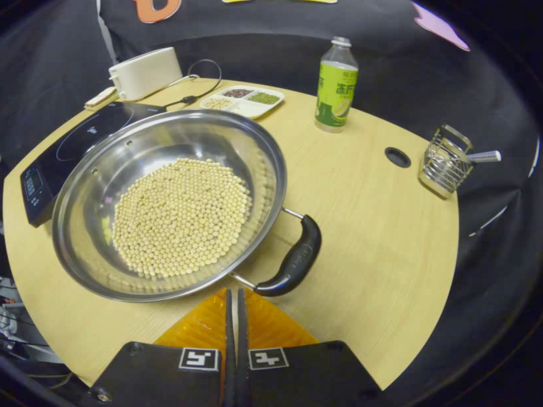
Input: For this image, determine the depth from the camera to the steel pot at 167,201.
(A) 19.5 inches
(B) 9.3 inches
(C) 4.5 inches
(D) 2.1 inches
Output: (B) 9.3 inches
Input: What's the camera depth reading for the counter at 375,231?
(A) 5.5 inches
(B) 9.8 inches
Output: (B) 9.8 inches
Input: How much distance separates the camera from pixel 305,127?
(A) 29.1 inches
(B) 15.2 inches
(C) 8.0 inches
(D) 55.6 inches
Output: (B) 15.2 inches
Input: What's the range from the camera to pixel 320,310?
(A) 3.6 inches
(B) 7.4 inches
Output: (B) 7.4 inches
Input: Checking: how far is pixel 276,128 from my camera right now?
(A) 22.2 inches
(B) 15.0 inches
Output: (B) 15.0 inches
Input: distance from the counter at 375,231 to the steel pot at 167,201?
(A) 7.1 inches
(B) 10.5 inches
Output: (B) 10.5 inches
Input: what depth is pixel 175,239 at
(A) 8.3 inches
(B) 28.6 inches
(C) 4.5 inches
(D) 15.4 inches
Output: (A) 8.3 inches
